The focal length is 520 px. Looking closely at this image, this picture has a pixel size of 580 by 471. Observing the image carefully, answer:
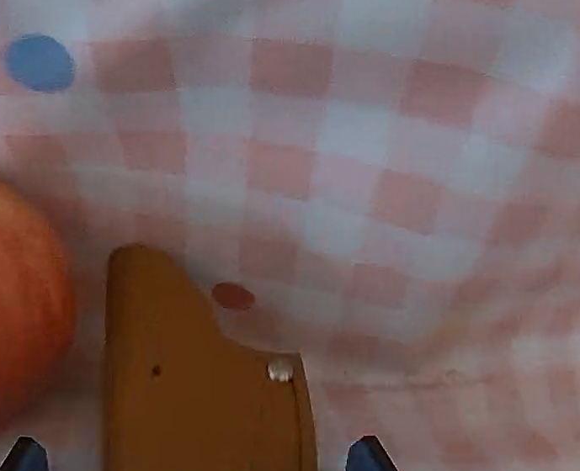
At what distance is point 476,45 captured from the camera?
8.9cm

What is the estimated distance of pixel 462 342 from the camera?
0.16m

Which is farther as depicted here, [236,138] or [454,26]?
[236,138]

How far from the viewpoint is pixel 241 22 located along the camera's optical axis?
8.8 cm

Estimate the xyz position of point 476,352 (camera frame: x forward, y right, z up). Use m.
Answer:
(0.167, 0.065, -0.037)

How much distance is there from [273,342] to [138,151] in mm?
71

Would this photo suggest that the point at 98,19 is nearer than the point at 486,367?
Yes

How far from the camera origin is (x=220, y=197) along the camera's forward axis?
0.12 m

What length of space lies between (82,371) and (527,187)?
12.4 centimetres

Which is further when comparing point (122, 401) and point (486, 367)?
point (486, 367)

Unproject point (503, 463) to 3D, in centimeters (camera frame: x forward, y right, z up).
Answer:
(13.7, 6.7, -6.5)

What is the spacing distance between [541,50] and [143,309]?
4.41 inches

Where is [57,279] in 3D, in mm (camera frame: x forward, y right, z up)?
(117, -56, -10)

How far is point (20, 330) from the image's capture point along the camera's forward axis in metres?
0.10

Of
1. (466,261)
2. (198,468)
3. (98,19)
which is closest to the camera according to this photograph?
(98,19)

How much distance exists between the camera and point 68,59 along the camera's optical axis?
0.301 ft

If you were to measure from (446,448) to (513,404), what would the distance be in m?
0.04

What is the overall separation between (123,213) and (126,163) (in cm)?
1.8

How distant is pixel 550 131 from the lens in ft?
0.34

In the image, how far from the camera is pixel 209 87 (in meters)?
0.10

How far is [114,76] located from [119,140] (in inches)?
0.71

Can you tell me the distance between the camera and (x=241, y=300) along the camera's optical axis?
148 mm

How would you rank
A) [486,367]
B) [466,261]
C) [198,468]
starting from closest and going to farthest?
[198,468] → [466,261] → [486,367]
